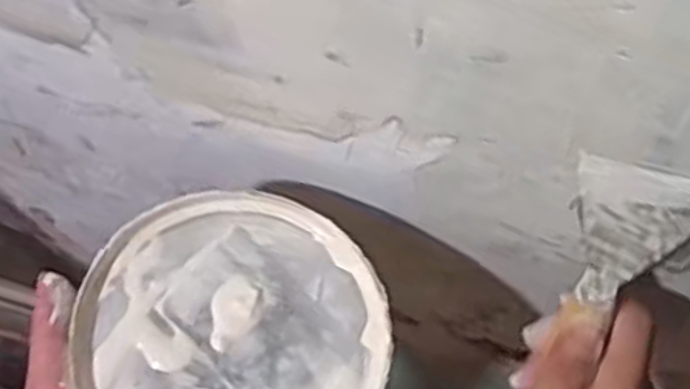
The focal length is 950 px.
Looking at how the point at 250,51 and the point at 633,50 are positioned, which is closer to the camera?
the point at 633,50

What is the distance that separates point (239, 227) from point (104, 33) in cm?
12.2

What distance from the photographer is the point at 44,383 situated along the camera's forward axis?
1.441 feet

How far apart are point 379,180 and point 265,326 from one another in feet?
0.302

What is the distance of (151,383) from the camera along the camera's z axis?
45.6 cm

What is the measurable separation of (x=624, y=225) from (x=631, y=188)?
0.086ft

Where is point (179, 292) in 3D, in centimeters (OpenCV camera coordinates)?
(-8.3, 4.9, 47.3)

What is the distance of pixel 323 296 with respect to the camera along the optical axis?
476mm

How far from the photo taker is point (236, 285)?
47.2 cm

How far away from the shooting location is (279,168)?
50.4cm

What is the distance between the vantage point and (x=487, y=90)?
36.0 cm

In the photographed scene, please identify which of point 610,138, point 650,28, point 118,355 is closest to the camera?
point 650,28

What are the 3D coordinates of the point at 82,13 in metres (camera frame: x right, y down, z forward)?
(-0.109, -0.075, 0.397)

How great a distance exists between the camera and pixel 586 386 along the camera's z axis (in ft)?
1.529

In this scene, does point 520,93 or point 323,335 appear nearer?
point 520,93

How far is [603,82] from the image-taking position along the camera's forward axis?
12.84 inches

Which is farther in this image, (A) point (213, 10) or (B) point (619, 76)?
(A) point (213, 10)

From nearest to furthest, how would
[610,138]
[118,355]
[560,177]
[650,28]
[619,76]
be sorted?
[650,28]
[619,76]
[610,138]
[560,177]
[118,355]

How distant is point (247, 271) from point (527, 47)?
0.688 feet

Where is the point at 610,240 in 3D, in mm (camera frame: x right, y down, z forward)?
(116, 21, 418)

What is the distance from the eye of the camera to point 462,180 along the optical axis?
1.472ft

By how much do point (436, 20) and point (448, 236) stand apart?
8.75 inches

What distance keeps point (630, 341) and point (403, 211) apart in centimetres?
13.3
